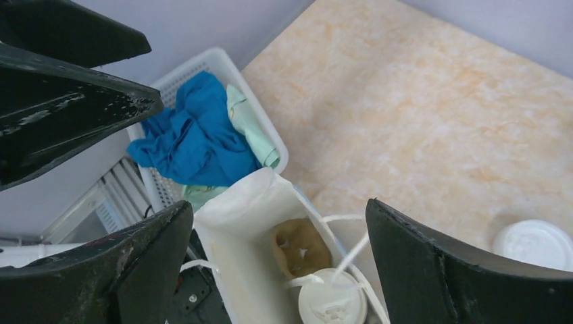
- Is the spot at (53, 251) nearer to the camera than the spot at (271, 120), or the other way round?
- The spot at (53, 251)
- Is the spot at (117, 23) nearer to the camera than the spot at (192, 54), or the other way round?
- The spot at (117, 23)
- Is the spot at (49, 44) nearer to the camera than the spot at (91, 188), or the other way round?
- The spot at (49, 44)
